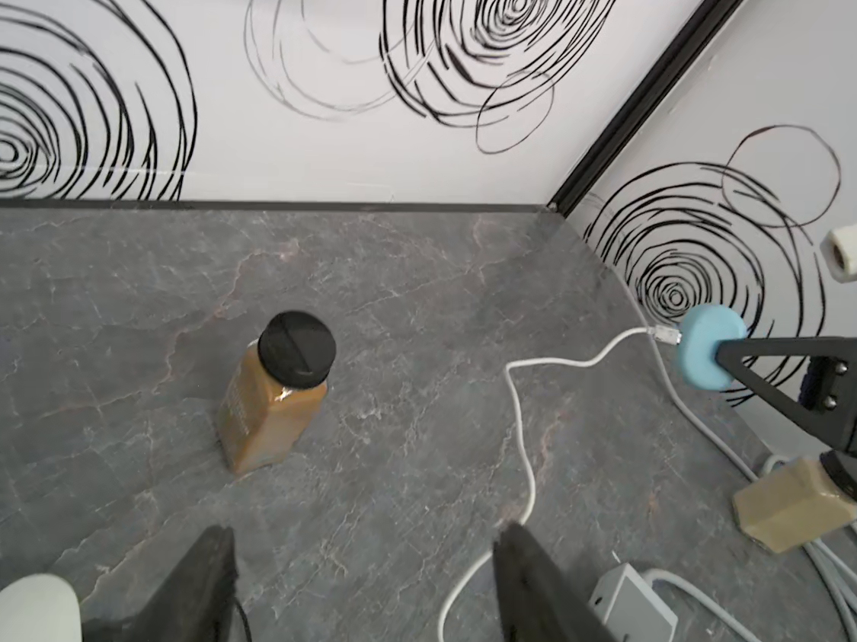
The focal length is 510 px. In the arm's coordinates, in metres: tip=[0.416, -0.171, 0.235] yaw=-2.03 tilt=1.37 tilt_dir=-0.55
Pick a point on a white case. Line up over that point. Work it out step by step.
White case: at (26, 637)
Where the gripper would land: below the picture
Gap right in the picture ≈ -0.067 m
Gap up in the picture ≈ 0.028 m
Picture right, in the arm's axes = (cos(yaw), sin(yaw)) = (cos(-2.03), sin(-2.03)) = (-0.443, -0.896)
Picture up, in the arm's axes = (-sin(yaw), cos(yaw)) = (0.896, -0.443)
Move = gap right × picture right + gap up × picture up = -0.067 × (-0.443, -0.896) + 0.028 × (0.896, -0.443) = (0.055, 0.048) m
Target = tip + move = (0.416, -0.171) + (0.055, 0.048) = (0.471, -0.123) m
Distance to move = √(0.055² + 0.048²) = 0.073 m
Already lined up (within 0.02 m)? 0.073 ≥ 0.02, so no
